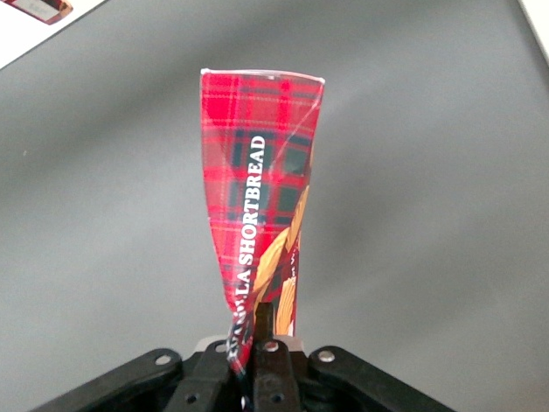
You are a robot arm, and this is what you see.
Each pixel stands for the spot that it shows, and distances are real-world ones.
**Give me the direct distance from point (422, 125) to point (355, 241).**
178 mm

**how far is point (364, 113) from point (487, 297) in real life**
329 mm

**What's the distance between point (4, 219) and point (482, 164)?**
643 mm

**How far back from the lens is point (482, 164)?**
456 mm

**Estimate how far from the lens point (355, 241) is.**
471 mm

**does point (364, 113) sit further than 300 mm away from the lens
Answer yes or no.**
yes

